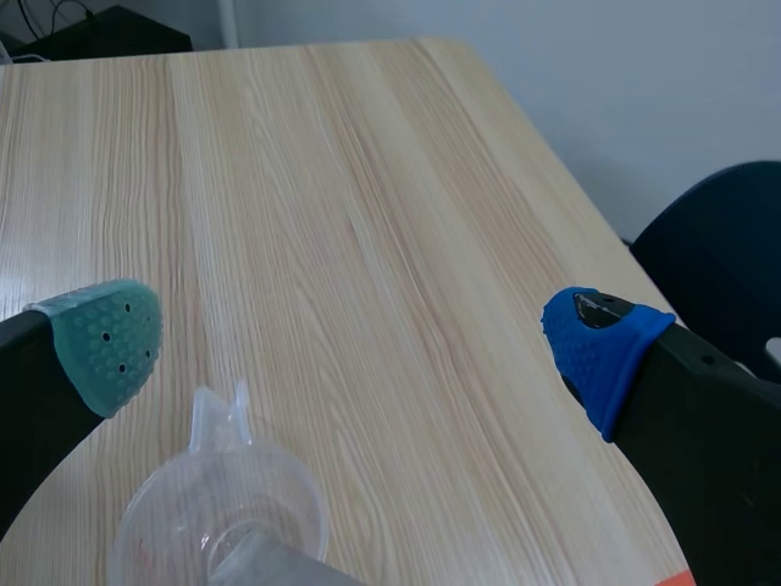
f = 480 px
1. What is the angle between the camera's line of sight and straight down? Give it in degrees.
35 degrees.
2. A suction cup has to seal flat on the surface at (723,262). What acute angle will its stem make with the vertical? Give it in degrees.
75 degrees.
